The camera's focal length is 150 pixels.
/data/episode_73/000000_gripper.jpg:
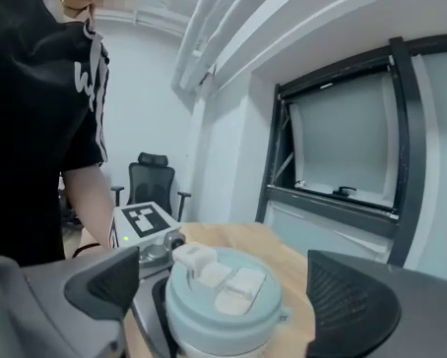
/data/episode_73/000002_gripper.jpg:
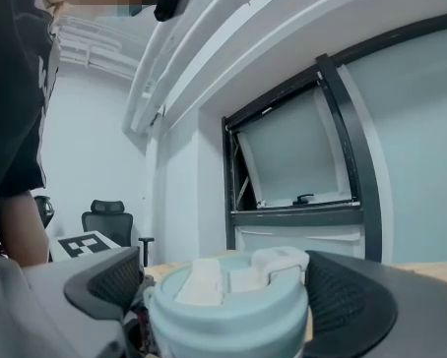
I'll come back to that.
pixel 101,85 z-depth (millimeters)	1530
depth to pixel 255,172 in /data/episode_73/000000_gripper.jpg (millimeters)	1140
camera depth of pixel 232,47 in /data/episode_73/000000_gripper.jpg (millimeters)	1118
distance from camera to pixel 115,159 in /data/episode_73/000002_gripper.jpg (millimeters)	1612
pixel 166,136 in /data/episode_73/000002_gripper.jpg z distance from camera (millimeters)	1766
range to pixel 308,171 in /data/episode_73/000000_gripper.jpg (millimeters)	1139
